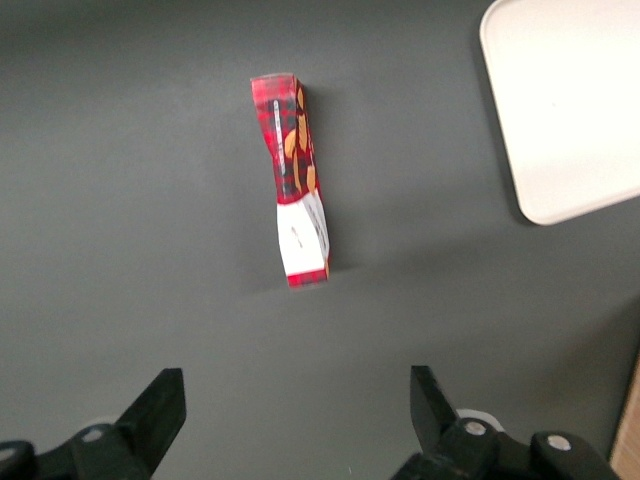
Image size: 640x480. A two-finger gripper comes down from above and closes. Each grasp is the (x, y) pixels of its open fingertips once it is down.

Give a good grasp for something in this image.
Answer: [[257, 191], [325, 184]]

